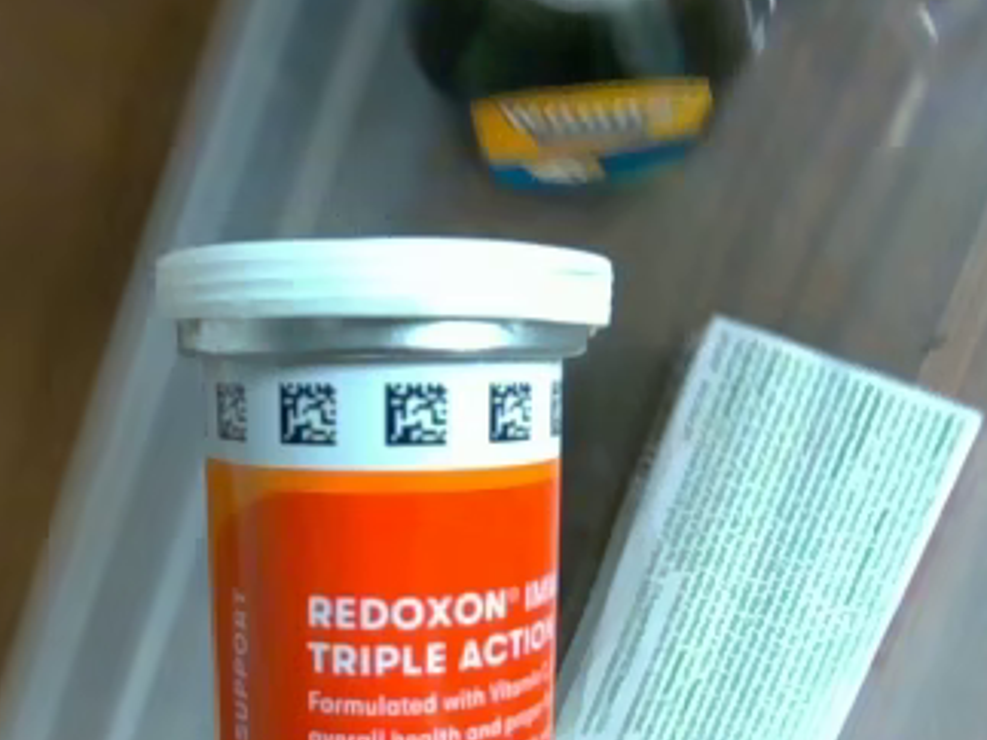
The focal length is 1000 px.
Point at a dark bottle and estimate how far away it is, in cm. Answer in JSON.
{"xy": [585, 44], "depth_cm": 13.2}
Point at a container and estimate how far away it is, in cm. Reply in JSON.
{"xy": [380, 347], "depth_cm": 6.7}
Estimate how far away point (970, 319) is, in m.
0.201
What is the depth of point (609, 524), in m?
0.212
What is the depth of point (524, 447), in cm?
7.2
